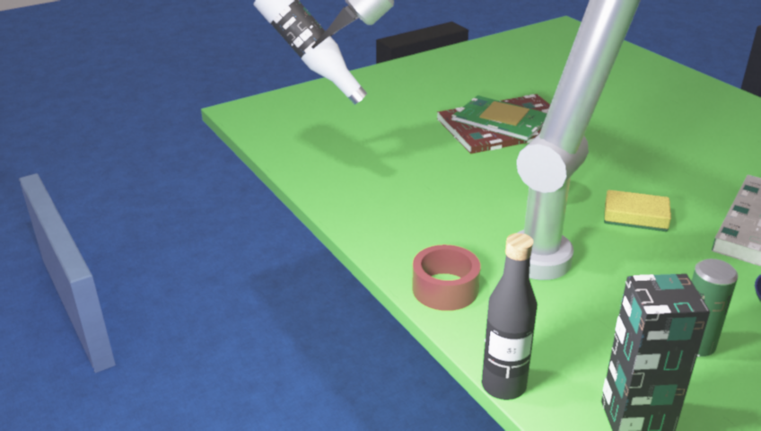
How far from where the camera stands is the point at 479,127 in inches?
64.05

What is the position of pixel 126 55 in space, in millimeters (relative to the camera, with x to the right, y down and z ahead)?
(-1316, -831, 4171)

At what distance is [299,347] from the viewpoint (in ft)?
7.681

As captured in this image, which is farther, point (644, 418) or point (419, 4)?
point (419, 4)

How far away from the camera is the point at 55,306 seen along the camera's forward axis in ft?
8.205

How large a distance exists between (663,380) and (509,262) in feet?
0.722

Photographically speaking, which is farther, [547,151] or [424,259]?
[424,259]

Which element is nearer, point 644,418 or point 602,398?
point 644,418

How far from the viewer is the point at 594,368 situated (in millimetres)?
1081

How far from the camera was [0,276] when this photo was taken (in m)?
2.630

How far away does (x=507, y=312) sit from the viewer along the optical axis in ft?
3.143

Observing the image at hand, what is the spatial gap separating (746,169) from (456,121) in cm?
56.1

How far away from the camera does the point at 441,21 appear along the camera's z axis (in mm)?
4551

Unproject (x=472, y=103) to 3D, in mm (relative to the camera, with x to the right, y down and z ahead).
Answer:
(194, -236, 1697)

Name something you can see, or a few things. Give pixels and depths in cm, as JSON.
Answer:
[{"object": "bottle", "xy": [511, 324], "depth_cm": 96.4}, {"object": "book", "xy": [517, 131], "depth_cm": 159.2}]

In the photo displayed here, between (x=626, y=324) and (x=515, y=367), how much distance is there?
0.153 meters

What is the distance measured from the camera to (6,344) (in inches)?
92.91

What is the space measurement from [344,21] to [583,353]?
62.4 cm
